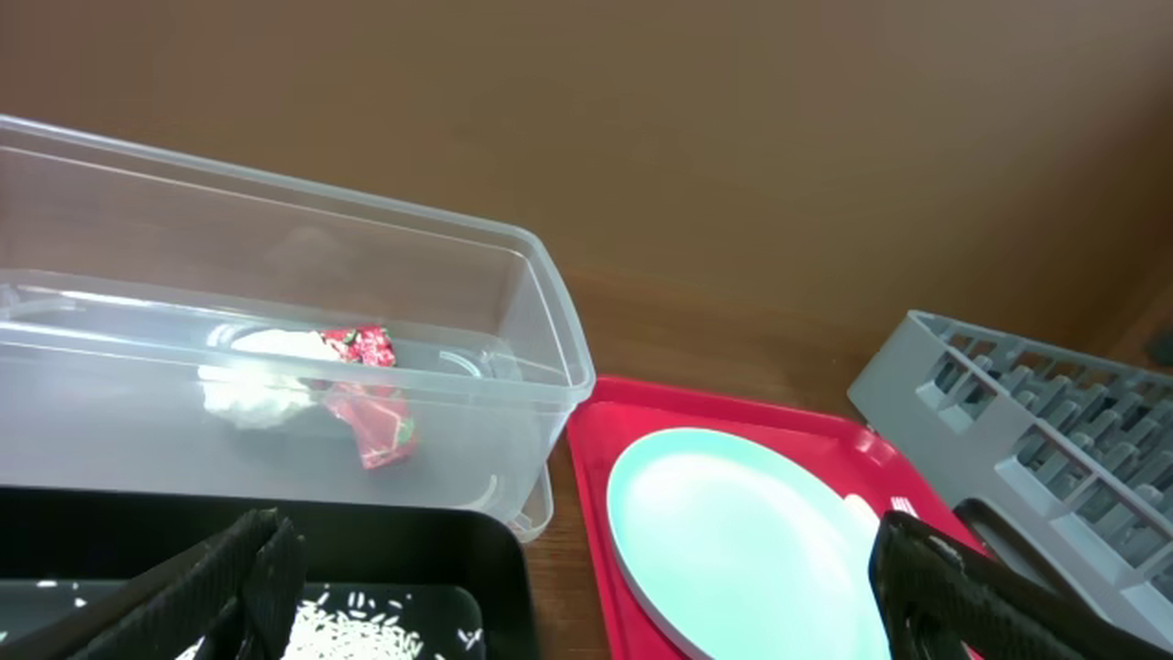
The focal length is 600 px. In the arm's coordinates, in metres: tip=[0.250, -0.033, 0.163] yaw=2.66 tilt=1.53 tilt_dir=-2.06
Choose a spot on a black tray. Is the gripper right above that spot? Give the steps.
Black tray: pixel (83, 534)
Where the gripper would land: below the image
Gap right in the image ≈ -0.147 m
Gap up in the image ≈ 0.087 m
Image right, in the arm's axes = (cos(yaw), sin(yaw)) = (cos(2.66), sin(2.66)) = (-0.886, 0.463)
Image up, in the arm's axes = (-sin(yaw), cos(yaw)) = (-0.463, -0.886)
Move = gap right · image right + gap up · image up = -0.147 · (-0.886, 0.463) + 0.087 · (-0.463, -0.886) = (0.090, -0.145) m
New position = tip + move = (0.250, -0.033) + (0.090, -0.145) = (0.340, -0.178) m
Distance to move = √(0.090² + (-0.145)²) = 0.171 m
Lined up (within 0.02 m)? 0.171 ≥ 0.02, so no
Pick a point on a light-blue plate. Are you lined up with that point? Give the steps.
Light-blue plate: pixel (743, 541)
Where the gripper would land: below the image
Gap right in the image ≈ 0.155 m
Gap up in the image ≈ 0.188 m
Image right, in the arm's axes = (cos(yaw), sin(yaw)) = (cos(2.66), sin(2.66)) = (-0.886, 0.463)
Image up, in the arm's axes = (-sin(yaw), cos(yaw)) = (-0.463, -0.886)
Move = gap right · image right + gap up · image up = 0.155 · (-0.886, 0.463) + 0.188 · (-0.463, -0.886) = (-0.224, -0.095) m
New position = tip + move = (0.250, -0.033) + (-0.224, -0.095) = (0.026, -0.128) m
Distance to move = √((-0.224)² + (-0.095)²) = 0.243 m
Lined up (within 0.02 m)? 0.243 ≥ 0.02, so no
